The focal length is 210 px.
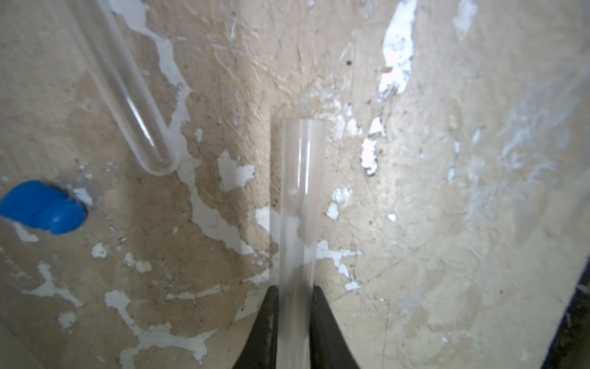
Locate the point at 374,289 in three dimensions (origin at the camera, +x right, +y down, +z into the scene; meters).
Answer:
(0.038, 0.048, 0.098)

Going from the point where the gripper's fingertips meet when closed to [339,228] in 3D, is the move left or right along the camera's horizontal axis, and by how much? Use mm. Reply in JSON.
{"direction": "right", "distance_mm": 20}

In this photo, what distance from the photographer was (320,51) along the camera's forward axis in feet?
0.239

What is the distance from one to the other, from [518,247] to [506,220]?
1.4cm

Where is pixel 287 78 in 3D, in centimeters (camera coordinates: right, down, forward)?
(-0.2, -3.5, 7.6)

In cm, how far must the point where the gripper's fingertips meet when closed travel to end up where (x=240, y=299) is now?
2.8

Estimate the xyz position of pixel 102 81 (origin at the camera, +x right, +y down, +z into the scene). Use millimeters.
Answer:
(-73, -36, 79)

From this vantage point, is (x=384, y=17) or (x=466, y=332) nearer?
(x=384, y=17)

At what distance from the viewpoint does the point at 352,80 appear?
0.075 meters

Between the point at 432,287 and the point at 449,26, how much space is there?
9.9cm

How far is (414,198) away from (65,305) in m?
0.181

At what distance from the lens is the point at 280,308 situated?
3.29 inches

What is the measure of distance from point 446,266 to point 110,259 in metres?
0.158

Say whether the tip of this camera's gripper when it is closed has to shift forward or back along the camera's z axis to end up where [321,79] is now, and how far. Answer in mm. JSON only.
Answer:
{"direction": "back", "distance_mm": 20}

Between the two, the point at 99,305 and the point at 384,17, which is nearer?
the point at 384,17

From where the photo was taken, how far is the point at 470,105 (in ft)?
0.247

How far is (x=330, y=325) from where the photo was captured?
0.071m

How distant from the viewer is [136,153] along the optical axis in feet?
0.281

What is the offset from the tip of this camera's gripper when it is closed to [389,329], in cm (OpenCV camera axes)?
(4.8, 1.9, 0.8)

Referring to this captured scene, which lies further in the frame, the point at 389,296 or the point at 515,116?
the point at 389,296

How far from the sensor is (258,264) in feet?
0.319

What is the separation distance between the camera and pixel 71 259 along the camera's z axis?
4.00 inches

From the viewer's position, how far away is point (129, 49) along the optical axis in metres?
0.075

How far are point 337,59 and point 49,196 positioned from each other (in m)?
0.124
